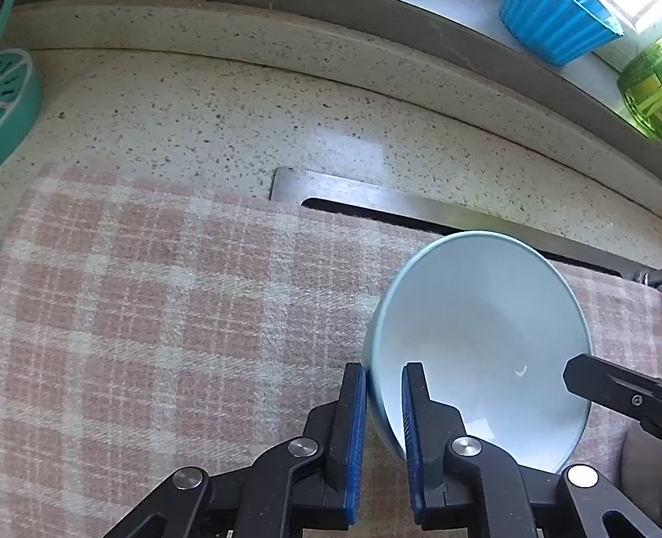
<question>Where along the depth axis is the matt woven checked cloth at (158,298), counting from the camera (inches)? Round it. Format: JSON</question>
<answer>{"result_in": 7}</answer>
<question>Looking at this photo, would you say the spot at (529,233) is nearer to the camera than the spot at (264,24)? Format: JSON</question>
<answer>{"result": false}</answer>
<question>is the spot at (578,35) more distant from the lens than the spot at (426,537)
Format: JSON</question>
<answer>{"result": true}</answer>
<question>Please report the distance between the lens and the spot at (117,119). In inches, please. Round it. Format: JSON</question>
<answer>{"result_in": 9}</answer>
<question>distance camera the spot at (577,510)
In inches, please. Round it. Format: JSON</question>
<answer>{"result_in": 2}</answer>
